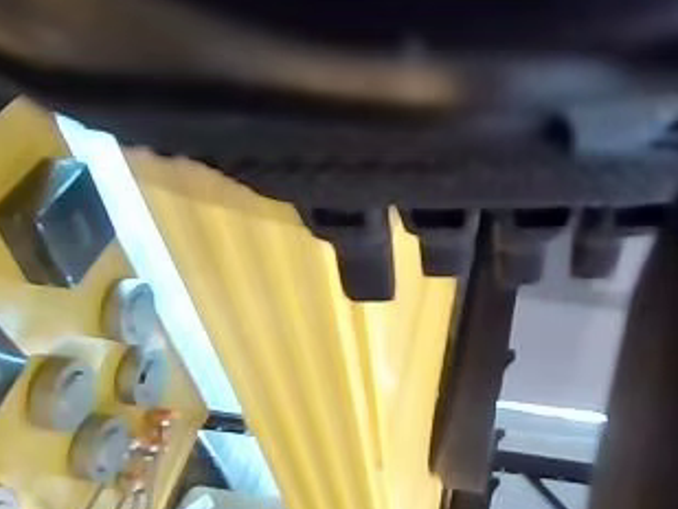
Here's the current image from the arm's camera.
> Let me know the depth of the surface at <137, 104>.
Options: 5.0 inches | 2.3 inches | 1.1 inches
2.3 inches
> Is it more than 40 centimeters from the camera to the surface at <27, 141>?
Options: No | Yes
Yes
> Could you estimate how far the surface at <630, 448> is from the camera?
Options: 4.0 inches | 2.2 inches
2.2 inches
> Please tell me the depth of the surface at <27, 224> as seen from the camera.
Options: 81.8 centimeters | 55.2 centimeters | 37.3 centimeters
81.8 centimeters
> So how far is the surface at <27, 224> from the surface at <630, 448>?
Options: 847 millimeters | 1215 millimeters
847 millimeters
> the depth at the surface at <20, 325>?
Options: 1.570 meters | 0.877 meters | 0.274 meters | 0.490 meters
0.877 meters
